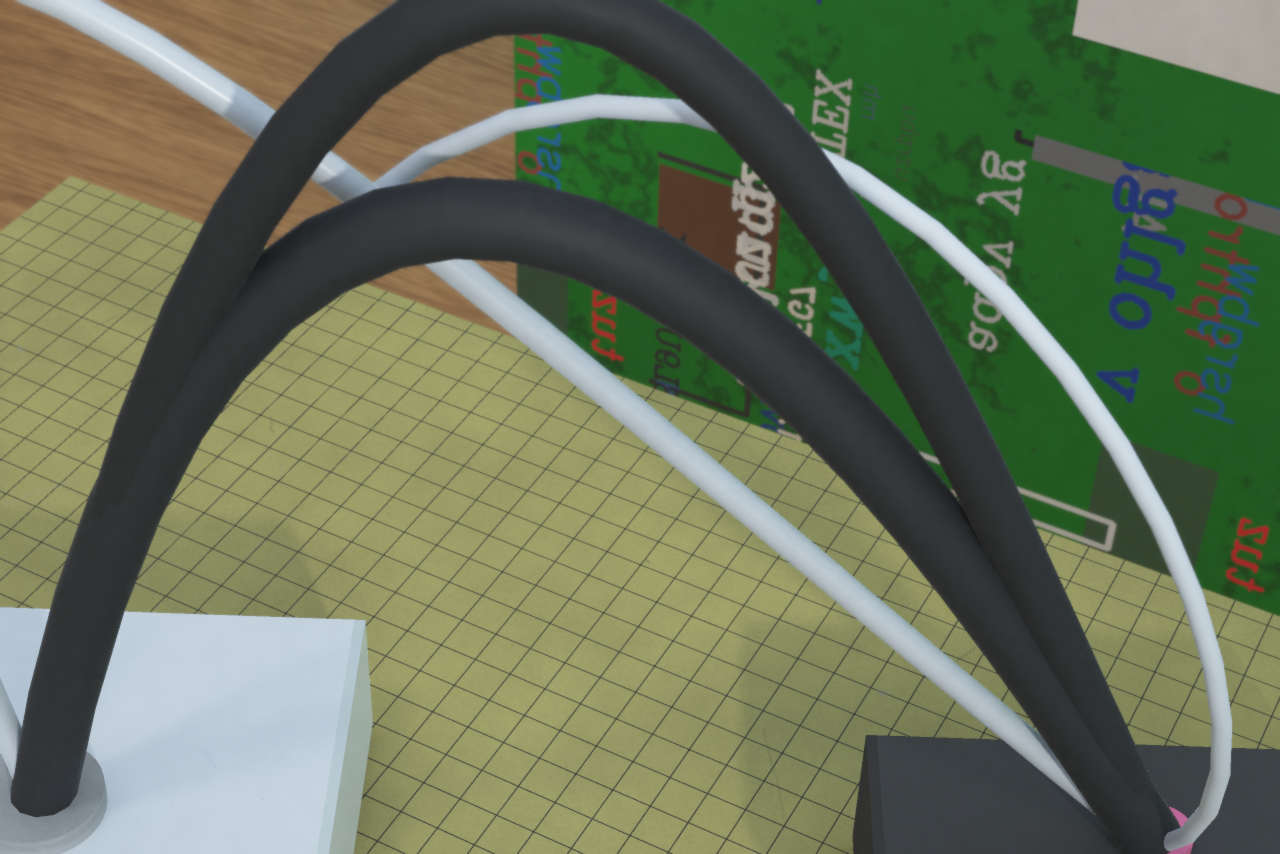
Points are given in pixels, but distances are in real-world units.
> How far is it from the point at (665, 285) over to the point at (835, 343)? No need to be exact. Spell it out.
sixty centimetres
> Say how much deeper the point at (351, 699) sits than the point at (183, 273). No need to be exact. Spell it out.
thirteen centimetres
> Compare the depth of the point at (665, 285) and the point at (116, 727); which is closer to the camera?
the point at (665, 285)
